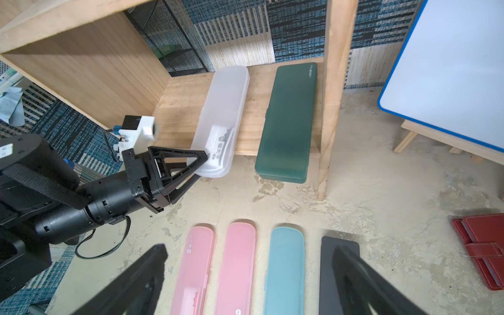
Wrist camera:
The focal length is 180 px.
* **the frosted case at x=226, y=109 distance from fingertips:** 27.2 cm
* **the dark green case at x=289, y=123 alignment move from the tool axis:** 5.9 cm to the right; 1.0 cm up
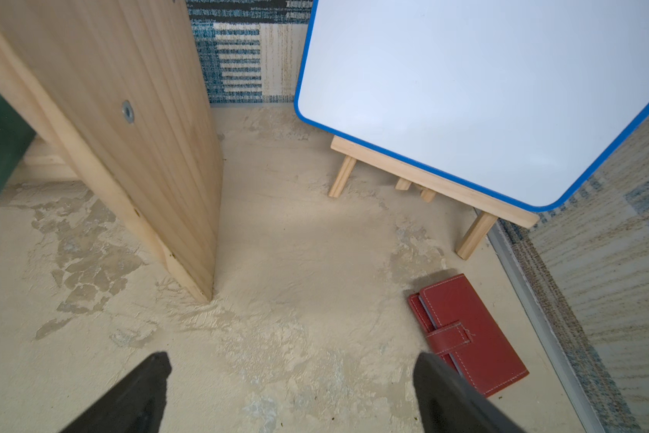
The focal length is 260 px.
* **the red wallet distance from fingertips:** 26.7 cm
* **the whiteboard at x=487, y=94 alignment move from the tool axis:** 18.1 cm to the right; 7.9 cm up
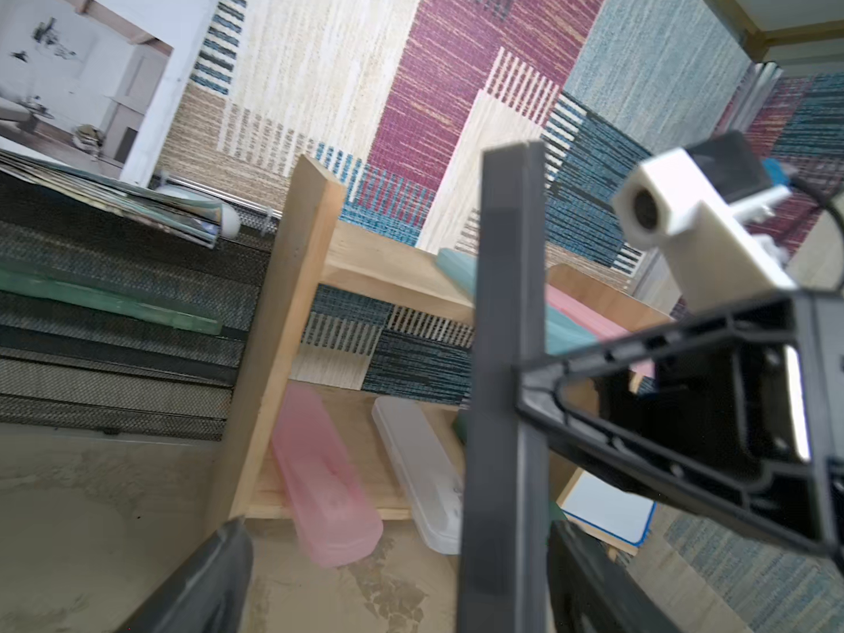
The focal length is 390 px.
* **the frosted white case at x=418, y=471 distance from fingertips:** 35.5 cm
